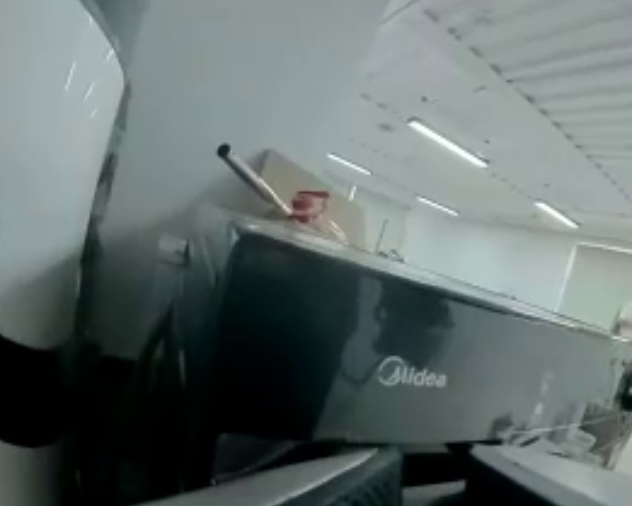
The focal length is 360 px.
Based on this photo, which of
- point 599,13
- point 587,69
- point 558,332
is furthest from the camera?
point 587,69

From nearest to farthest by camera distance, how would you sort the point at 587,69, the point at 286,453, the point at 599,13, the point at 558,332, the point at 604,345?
1. the point at 286,453
2. the point at 558,332
3. the point at 604,345
4. the point at 599,13
5. the point at 587,69

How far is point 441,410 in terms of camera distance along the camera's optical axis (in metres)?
0.199

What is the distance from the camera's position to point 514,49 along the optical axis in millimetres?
2275

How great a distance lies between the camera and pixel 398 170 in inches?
190.30

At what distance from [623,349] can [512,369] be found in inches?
8.35

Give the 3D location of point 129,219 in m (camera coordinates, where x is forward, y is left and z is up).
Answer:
(1.442, 0.725, 0.132)

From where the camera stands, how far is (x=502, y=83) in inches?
106.96

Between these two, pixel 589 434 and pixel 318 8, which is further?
pixel 318 8

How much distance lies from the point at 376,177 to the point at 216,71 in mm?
3822

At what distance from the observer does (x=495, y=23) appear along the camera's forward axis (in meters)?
2.107

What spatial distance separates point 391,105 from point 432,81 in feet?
2.990

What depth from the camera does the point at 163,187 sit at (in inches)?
58.38

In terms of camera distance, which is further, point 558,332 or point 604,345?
point 604,345

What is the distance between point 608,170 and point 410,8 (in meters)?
3.008

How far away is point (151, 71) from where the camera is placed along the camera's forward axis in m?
1.357

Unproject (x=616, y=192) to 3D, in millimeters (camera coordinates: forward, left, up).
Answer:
(3419, -3571, 824)

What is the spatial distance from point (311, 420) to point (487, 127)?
4.087 m

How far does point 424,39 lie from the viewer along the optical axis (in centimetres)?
239.3

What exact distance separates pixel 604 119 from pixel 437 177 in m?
2.349

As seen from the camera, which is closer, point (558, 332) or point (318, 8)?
point (558, 332)

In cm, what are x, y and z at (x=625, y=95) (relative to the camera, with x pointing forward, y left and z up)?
(201.6, -226.5, 129.9)

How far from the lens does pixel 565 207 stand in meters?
4.082
